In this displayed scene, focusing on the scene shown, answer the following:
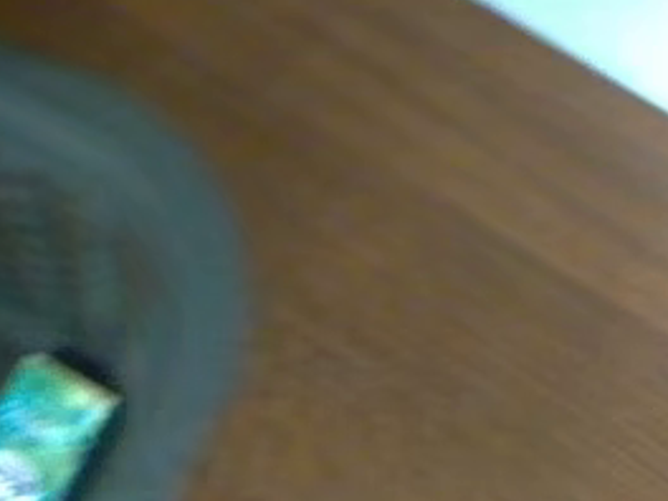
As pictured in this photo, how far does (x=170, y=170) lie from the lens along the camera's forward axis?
0.228 metres

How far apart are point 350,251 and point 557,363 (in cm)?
15.3

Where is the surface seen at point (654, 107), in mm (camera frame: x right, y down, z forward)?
(230, -102, 610)

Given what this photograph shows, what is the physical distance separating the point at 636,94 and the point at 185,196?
47.3cm

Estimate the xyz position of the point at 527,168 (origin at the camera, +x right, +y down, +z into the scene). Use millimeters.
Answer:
(132, -56, 579)

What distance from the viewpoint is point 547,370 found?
0.535 meters

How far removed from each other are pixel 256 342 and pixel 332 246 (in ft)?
0.266

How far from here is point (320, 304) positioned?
523 mm

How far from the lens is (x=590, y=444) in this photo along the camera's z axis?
0.525 m

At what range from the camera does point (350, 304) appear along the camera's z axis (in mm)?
526

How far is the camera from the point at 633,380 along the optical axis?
1.781ft

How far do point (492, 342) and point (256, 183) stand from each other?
0.605 ft

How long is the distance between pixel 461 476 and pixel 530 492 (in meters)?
0.044

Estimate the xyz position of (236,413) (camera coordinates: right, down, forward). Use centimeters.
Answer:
(-6.0, 9.9, 49.2)

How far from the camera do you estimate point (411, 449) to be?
1.652 feet

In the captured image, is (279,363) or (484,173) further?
(484,173)

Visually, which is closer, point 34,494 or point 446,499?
point 34,494

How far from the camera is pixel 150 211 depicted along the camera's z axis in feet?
0.736

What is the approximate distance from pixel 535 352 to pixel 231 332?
361mm

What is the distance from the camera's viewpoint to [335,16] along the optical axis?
59.1 centimetres

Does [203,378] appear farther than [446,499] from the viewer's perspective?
No

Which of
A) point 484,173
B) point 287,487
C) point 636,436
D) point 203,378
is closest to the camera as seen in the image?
point 203,378

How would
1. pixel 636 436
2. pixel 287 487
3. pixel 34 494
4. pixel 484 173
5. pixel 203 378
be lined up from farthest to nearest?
pixel 484 173, pixel 636 436, pixel 287 487, pixel 34 494, pixel 203 378
